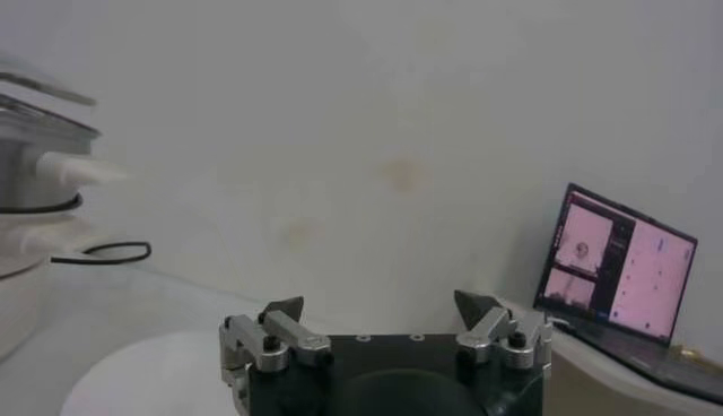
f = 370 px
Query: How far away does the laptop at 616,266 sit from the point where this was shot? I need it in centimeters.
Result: 74.3 centimetres.
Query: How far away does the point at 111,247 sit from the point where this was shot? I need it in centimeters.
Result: 63.5 centimetres.
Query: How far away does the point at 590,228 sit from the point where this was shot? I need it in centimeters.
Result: 72.6 centimetres.
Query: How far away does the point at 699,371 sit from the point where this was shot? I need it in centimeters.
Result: 61.4 centimetres.
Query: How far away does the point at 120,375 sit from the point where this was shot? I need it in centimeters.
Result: 34.3 centimetres.
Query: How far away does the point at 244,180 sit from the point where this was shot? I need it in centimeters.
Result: 67.9 centimetres.
